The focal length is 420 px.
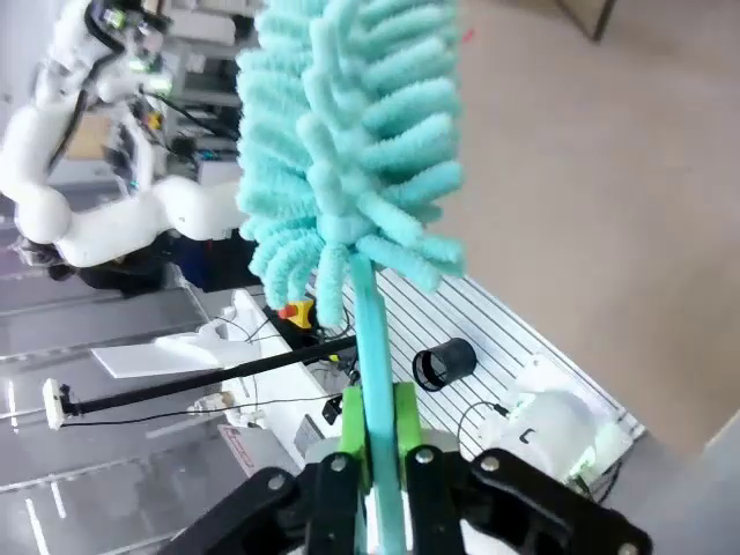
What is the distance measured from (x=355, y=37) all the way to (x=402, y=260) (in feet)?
0.21

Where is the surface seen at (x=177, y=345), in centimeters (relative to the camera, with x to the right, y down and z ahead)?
(-49.7, 15.1, 107.7)

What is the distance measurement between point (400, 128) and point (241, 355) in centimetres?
103.7

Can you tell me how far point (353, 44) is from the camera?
104mm

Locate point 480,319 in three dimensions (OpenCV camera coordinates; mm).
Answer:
(232, 57, 780)

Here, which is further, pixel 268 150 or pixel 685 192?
pixel 685 192

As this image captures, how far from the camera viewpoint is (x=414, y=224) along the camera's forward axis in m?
0.11

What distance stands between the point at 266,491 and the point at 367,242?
6.9 centimetres

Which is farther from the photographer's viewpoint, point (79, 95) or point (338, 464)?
point (79, 95)

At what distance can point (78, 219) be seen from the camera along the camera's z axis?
0.63 m

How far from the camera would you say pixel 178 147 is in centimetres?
201.1

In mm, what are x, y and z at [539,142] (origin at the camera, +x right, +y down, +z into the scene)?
(235, -191, 491)

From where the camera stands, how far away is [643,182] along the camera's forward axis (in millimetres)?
382

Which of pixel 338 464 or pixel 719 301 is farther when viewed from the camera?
pixel 719 301

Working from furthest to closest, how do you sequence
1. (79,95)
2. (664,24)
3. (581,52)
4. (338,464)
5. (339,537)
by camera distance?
1. (79,95)
2. (581,52)
3. (664,24)
4. (338,464)
5. (339,537)

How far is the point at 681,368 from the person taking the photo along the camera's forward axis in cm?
35.6

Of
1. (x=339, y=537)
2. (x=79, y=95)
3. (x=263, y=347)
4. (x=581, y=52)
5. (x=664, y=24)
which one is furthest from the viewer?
(x=263, y=347)

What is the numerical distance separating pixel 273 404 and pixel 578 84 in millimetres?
1024

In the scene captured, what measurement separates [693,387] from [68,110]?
979mm

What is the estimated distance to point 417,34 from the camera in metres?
0.11

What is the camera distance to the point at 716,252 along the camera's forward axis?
0.32 m

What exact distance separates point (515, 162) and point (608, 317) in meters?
0.24

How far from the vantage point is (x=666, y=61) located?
326 mm
